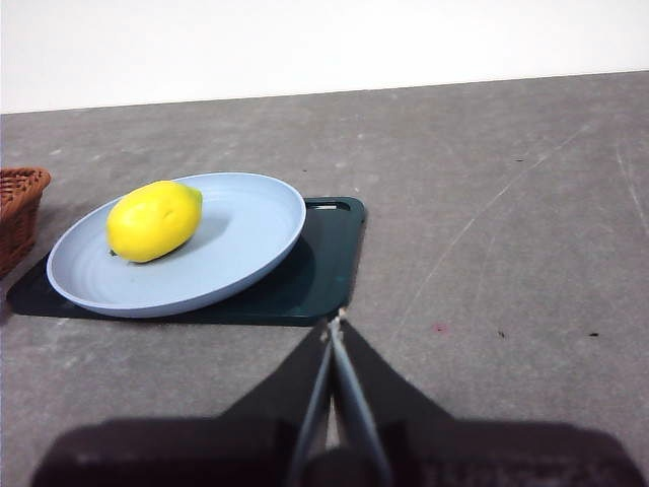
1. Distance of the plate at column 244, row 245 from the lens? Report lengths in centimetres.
Along the camera's viewing axis, the plate at column 244, row 245 is 37.7 centimetres out.
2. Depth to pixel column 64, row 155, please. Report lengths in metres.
The distance from the camera to pixel column 64, row 155 is 0.622 metres.
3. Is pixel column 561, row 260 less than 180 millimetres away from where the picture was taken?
no
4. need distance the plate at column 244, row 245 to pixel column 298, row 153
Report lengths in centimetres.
Pixel column 298, row 153 lies at a distance from the plate at column 244, row 245 of about 20.2 centimetres.
